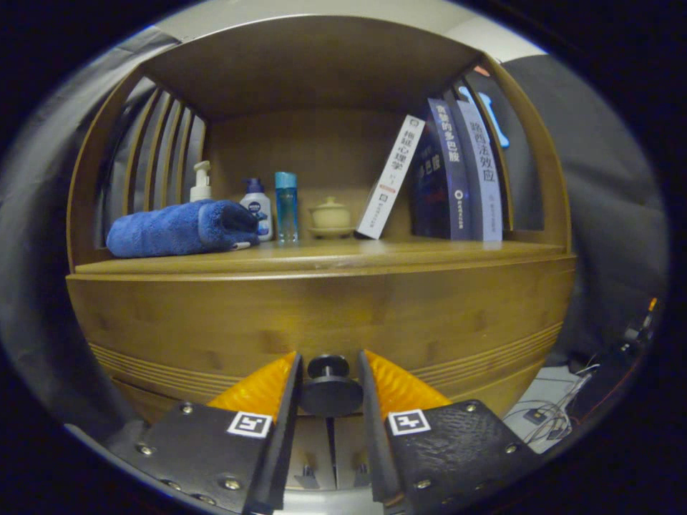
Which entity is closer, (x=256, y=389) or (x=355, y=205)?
(x=256, y=389)

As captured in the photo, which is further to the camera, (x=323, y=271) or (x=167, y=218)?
(x=167, y=218)

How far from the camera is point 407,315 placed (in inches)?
5.74

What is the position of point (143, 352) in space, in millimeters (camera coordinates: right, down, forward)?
(-166, 88, 124)

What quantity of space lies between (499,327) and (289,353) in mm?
171

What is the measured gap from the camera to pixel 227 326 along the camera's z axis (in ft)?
0.431

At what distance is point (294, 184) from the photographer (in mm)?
390

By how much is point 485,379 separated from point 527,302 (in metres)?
0.092

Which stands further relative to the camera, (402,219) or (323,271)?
(402,219)

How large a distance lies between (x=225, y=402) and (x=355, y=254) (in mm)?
122

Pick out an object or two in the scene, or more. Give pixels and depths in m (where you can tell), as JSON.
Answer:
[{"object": "small cream lidded pot", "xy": [329, 217], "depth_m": 0.382}, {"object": "blue cap", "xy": [254, 184], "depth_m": 0.396}, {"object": "clear blue bottle", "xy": [287, 206]}, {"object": "white pump bottle", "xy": [200, 183], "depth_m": 0.355}, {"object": "small round black knob", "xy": [328, 388], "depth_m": 0.105}, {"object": "rolled blue towel", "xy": [180, 229], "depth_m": 0.181}]

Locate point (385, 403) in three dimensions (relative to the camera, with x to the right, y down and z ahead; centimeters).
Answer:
(1.9, 7.1, 8.0)

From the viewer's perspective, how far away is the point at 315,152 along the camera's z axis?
463 mm

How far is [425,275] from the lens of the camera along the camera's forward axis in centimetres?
14.6

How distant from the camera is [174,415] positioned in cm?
4.8

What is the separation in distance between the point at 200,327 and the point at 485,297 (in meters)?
0.207

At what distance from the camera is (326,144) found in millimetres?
463

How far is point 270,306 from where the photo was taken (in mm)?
134
